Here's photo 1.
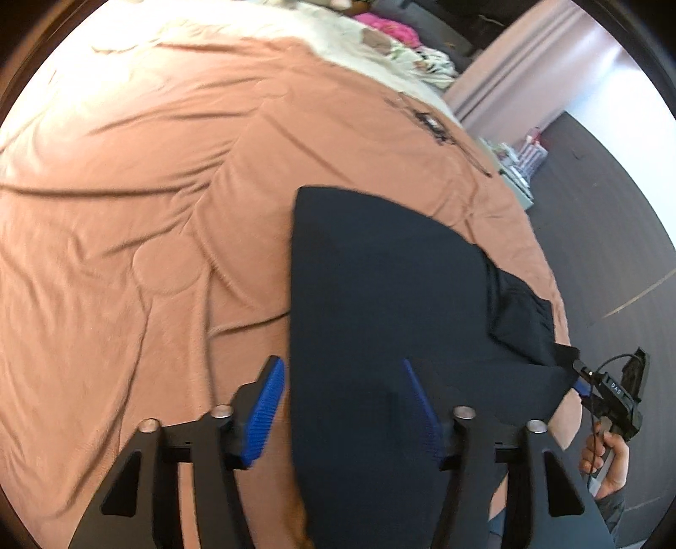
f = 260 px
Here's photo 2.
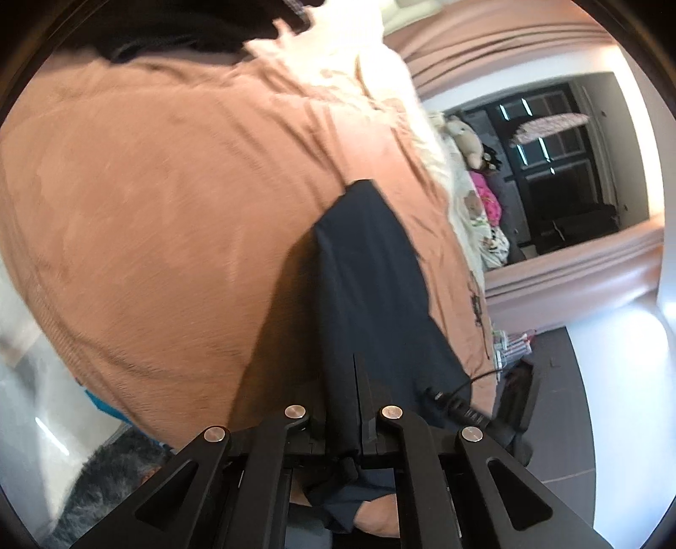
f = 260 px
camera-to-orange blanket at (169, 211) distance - 5 inches
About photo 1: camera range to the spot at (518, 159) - 46 inches
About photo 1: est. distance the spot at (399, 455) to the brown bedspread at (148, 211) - 10 inches
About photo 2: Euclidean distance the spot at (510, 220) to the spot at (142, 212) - 82 inches
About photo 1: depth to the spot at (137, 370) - 4 inches
